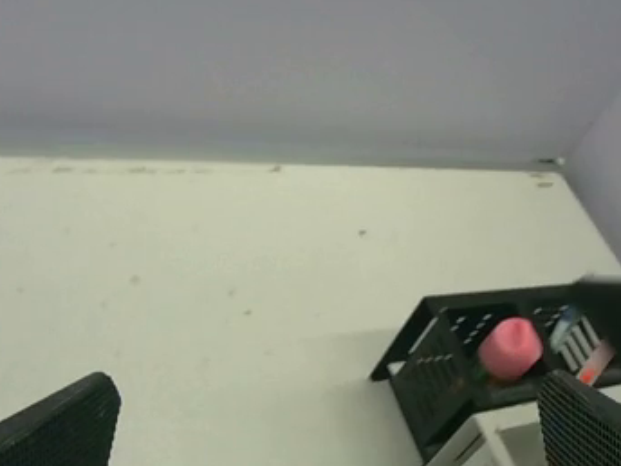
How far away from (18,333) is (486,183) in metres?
0.61

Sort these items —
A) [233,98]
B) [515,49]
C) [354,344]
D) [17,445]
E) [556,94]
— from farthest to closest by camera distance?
[556,94] > [515,49] > [233,98] > [354,344] > [17,445]

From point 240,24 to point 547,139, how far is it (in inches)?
20.15

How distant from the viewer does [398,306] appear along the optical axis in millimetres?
744

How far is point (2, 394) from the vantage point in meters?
0.55

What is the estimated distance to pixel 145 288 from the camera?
0.66 m

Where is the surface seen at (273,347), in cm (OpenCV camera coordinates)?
(-3.4, 10.8, 65.8)

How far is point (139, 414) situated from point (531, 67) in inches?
25.37

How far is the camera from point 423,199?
0.88 m

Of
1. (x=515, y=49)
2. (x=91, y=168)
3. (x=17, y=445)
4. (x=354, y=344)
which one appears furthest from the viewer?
(x=515, y=49)

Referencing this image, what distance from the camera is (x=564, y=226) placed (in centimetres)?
93.8

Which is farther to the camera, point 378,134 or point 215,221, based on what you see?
point 378,134

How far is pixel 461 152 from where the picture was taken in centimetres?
98.5

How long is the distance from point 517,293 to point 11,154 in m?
0.52

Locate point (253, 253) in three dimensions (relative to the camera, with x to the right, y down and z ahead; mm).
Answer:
(-58, 23, 733)

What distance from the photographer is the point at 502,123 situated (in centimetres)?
96.6

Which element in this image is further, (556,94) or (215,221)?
(556,94)

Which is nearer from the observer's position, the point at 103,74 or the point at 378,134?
the point at 103,74

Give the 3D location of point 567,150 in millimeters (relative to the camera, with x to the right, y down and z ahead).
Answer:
(390, -124, 1058)

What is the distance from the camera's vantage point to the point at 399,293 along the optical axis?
75.7cm

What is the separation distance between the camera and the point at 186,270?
693mm

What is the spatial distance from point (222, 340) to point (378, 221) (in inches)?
10.47

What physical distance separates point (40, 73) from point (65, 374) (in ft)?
1.00
